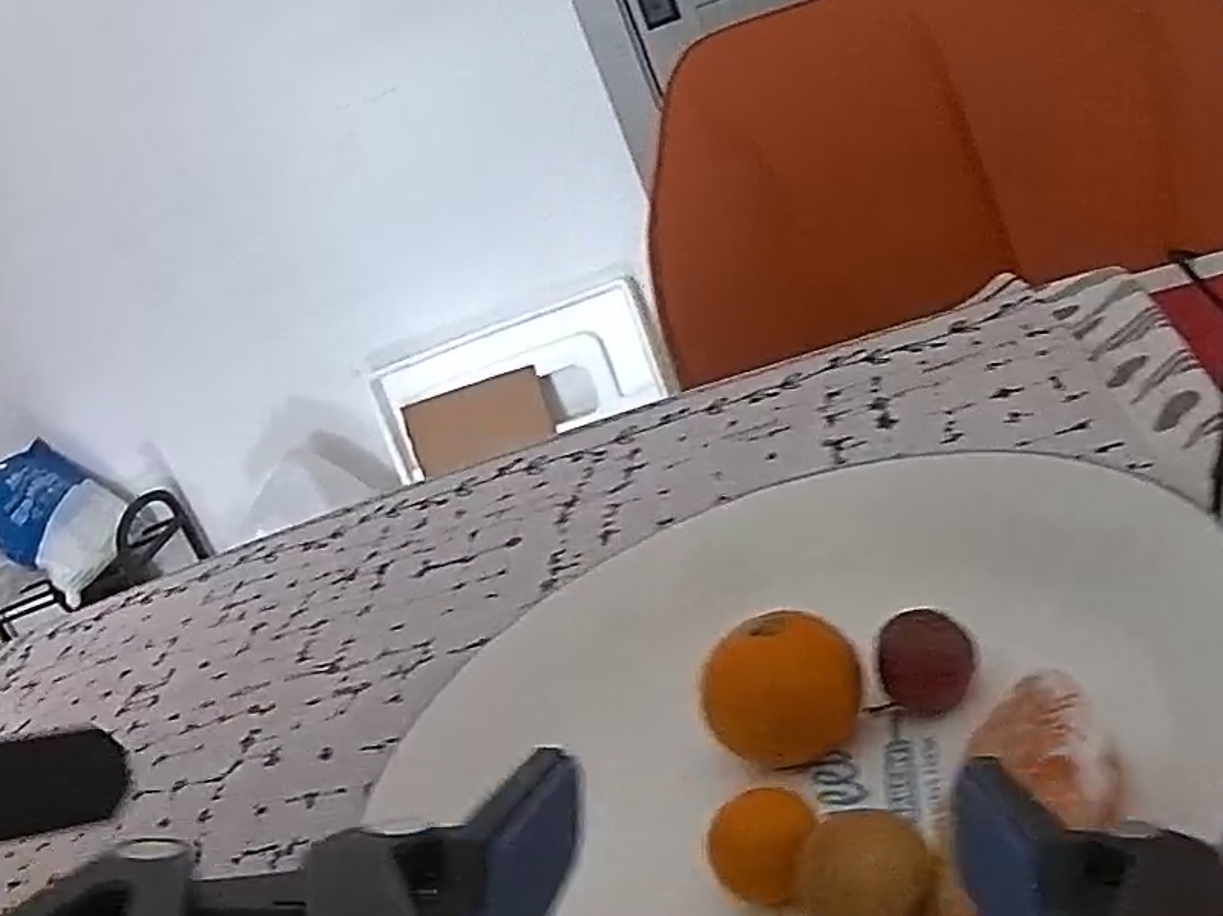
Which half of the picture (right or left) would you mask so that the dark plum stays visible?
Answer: left
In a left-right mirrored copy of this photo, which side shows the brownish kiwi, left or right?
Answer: left
